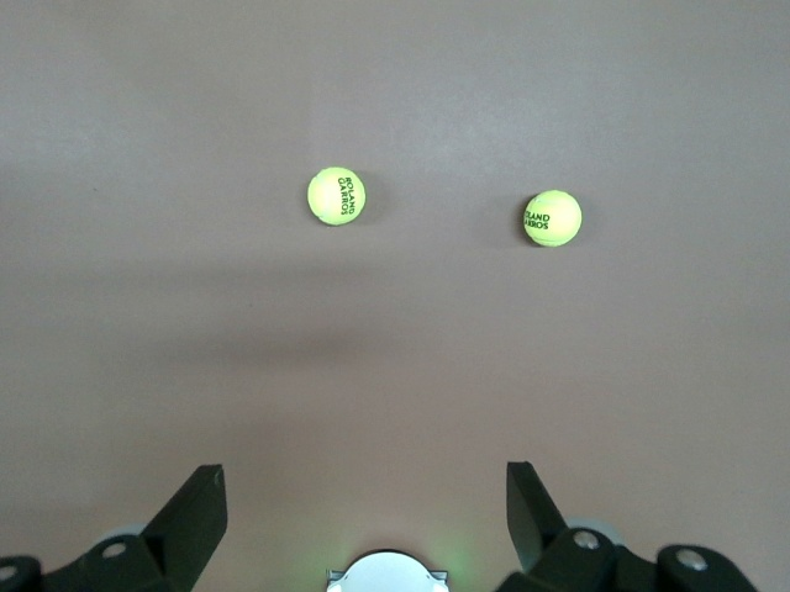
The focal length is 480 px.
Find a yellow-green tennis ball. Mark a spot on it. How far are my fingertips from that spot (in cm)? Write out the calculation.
Where the fingertips would meet: pixel (366, 471), depth ≈ 16.4 cm
Yellow-green tennis ball: pixel (336, 191), depth ≈ 55.8 cm
Forward = object depth - fingertip depth = 55.8 - 16.4 = 39.4 cm
Right of the fingertips ≈ -6.1 cm
Down from the fingertips ≈ -18.4 cm
Total distance = sqrt(forward^2 + right^2 + down^2) = sqrt(39.4^2 + (-6.1)^2 + (-18.4)^2) = 43.9 cm
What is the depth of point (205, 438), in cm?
68.9
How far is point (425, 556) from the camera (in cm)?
73.2
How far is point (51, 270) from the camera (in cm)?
63.3
